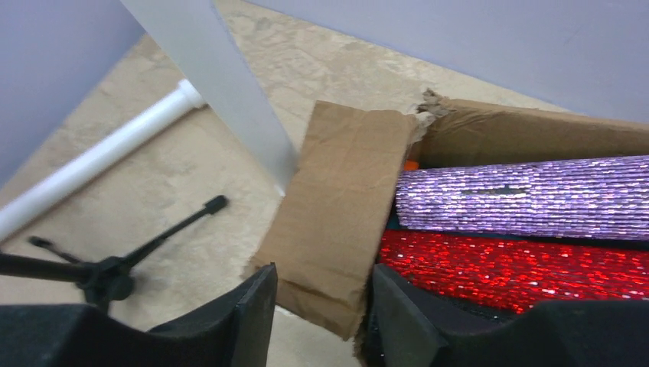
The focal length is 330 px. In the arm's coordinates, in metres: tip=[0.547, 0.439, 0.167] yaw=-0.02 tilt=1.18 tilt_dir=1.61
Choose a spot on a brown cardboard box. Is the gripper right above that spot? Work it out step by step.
Brown cardboard box: pixel (323, 236)
Where the gripper would land: (328, 273)
Offset right in the image: about -0.002 m
Offset up in the image: about 0.018 m
Image right, in the arm's axes = (cos(yaw), sin(yaw)) = (cos(-0.02), sin(-0.02)) = (1.000, -0.020)
Image up, in the arm's axes = (-sin(yaw), cos(yaw)) = (0.020, 1.000)
Move = offset right * image right + offset up * image up = -0.002 * (1.000, -0.020) + 0.018 * (0.020, 1.000) = (-0.002, 0.018) m
New position = tip + move = (0.547, 0.439) + (-0.002, 0.018) = (0.545, 0.457) m
Distance to move = sqrt((-0.002)^2 + 0.018^2) = 0.018 m
Lined up (within 0.02 m)? 0.018 < 0.02, so yes
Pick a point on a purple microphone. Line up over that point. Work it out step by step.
Purple microphone: pixel (575, 198)
Where the gripper would land: (328, 273)
Offset right in the image: about 0.113 m
Offset up in the image: about 0.027 m
Image right, in the arm's axes = (cos(yaw), sin(yaw)) = (cos(-0.02), sin(-0.02)) = (1.000, -0.020)
Image up, in the arm's axes = (-sin(yaw), cos(yaw)) = (0.020, 1.000)
Move = offset right * image right + offset up * image up = 0.113 * (1.000, -0.020) + 0.027 * (0.020, 1.000) = (0.114, 0.025) m
New position = tip + move = (0.547, 0.439) + (0.114, 0.025) = (0.661, 0.464) m
Distance to move = sqrt(0.114^2 + 0.025^2) = 0.117 m
Lined up already (within 0.02 m)? 0.117 >= 0.02, so no
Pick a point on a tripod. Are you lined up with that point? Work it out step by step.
Tripod: pixel (102, 278)
Where the gripper would land: (328, 273)
Offset right in the image: about -0.206 m
Offset up in the image: about 0.021 m
Image right, in the arm's axes = (cos(yaw), sin(yaw)) = (cos(-0.02), sin(-0.02)) = (1.000, -0.020)
Image up, in the arm's axes = (-sin(yaw), cos(yaw)) = (0.020, 1.000)
Move = offset right * image right + offset up * image up = -0.206 * (1.000, -0.020) + 0.021 * (0.020, 1.000) = (-0.206, 0.025) m
New position = tip + move = (0.547, 0.439) + (-0.206, 0.025) = (0.341, 0.464) m
Distance to move = sqrt((-0.206)^2 + 0.025^2) = 0.208 m
Lined up (within 0.02 m)? 0.208 >= 0.02, so no
